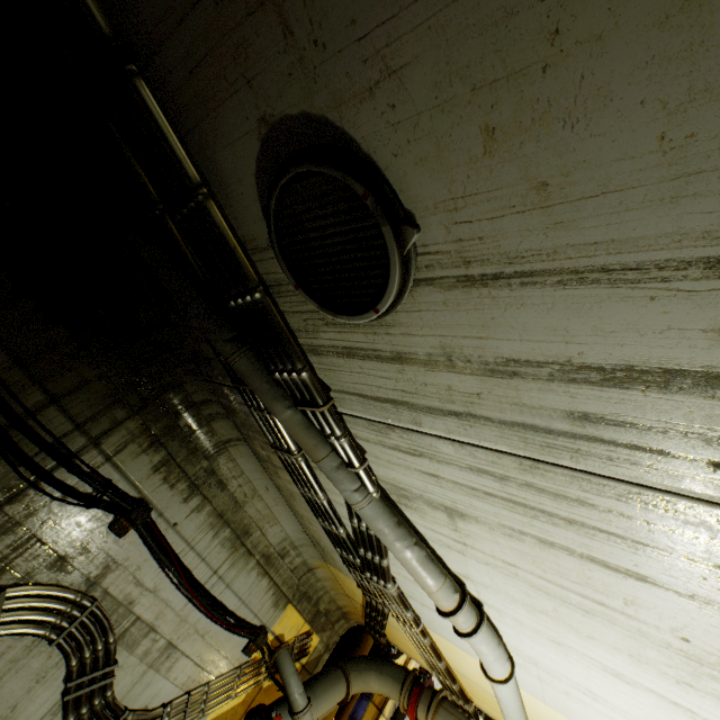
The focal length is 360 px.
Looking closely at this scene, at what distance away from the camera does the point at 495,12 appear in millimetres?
958

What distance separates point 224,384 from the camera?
3830 mm

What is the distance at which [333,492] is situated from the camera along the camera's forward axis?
378 centimetres

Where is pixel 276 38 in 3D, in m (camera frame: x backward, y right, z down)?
(-1.35, -0.31, -1.20)

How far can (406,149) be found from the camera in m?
1.30

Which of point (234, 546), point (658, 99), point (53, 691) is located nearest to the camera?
point (658, 99)

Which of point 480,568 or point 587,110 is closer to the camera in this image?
point 587,110

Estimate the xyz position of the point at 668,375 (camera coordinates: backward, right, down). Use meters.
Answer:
(-1.22, 1.05, 0.05)

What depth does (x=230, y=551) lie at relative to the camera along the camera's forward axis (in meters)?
5.00

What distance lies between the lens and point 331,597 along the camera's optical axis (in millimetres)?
6527

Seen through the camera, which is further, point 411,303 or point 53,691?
point 53,691

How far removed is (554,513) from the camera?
196 centimetres

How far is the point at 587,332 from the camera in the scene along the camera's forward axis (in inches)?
51.1

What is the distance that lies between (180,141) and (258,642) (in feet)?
21.0

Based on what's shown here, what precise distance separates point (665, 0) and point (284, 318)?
2077 mm

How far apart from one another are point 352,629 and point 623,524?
290 inches

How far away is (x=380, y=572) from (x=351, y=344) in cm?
307

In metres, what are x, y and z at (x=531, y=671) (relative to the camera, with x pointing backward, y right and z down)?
(-3.44, 1.64, 2.97)

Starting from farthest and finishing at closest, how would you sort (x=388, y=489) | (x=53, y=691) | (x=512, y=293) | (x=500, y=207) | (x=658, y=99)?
(x=53, y=691) > (x=388, y=489) > (x=512, y=293) > (x=500, y=207) > (x=658, y=99)

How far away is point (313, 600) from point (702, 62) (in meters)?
7.51

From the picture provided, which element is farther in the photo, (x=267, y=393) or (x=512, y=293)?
(x=267, y=393)

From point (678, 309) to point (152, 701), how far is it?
21.1ft

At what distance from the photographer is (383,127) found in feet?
4.28
